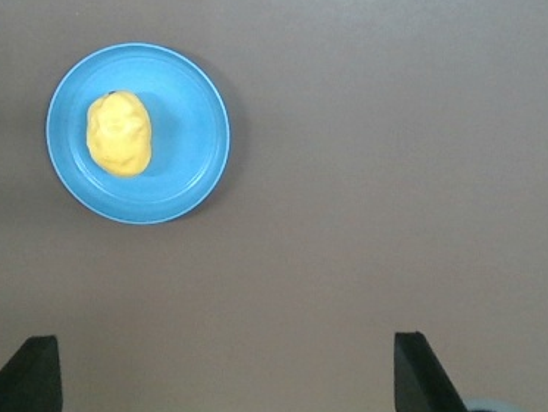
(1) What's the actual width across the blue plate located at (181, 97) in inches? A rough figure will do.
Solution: 8 in wide.
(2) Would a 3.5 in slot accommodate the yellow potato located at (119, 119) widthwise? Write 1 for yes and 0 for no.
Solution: 1
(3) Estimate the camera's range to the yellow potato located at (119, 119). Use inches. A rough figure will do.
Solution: The camera is 23 in from the yellow potato located at (119, 119).
